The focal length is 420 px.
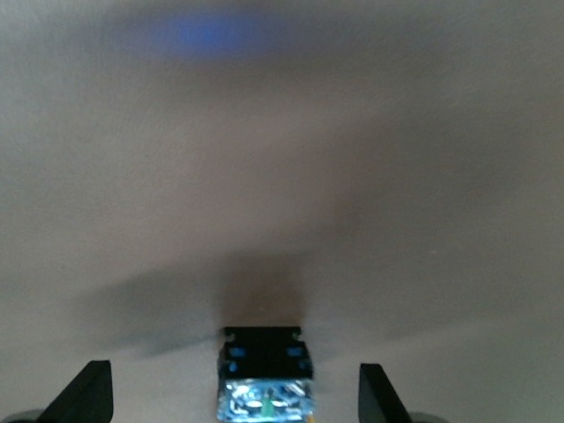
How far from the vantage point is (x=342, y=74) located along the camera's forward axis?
0.431ft

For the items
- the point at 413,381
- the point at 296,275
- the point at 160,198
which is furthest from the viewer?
the point at 413,381

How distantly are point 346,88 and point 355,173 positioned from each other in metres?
0.029

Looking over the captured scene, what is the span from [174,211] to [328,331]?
0.082 metres

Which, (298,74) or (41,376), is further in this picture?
(41,376)

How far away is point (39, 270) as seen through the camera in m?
0.146

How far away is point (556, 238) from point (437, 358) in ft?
0.235

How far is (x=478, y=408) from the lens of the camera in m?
0.211

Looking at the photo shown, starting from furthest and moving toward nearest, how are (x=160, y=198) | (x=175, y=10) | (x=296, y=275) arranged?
(x=296, y=275) → (x=160, y=198) → (x=175, y=10)

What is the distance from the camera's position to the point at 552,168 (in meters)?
0.156

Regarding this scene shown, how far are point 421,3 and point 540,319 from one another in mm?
146

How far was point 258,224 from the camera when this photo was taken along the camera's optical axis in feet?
0.490

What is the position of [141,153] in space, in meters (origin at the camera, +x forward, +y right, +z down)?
(0.133, -0.045, -0.018)

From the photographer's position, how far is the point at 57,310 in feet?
0.504

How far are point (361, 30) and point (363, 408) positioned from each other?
4.75 inches

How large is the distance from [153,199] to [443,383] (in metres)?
0.159

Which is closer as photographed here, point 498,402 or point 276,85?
point 276,85

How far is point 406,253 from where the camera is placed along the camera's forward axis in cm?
16.4

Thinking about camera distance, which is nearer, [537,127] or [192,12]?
[192,12]

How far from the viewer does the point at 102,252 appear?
0.146 metres

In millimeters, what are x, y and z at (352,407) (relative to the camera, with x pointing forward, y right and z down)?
(198, 33, 93)

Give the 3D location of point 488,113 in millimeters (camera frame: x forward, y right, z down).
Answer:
(144, 69, -33)

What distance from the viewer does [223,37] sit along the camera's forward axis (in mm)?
121
